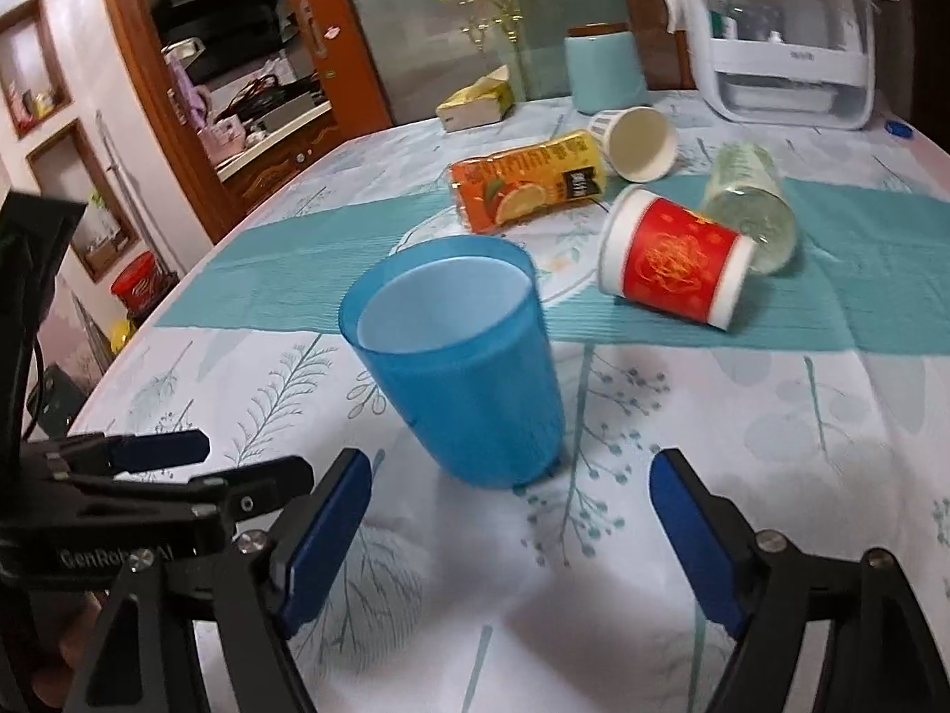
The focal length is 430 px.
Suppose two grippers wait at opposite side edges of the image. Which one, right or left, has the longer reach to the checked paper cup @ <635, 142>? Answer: Left.
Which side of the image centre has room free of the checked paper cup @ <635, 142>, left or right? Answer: Left.
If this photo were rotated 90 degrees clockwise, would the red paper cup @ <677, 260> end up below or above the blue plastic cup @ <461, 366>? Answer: Below.
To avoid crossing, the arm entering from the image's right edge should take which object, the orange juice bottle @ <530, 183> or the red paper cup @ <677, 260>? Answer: The red paper cup.
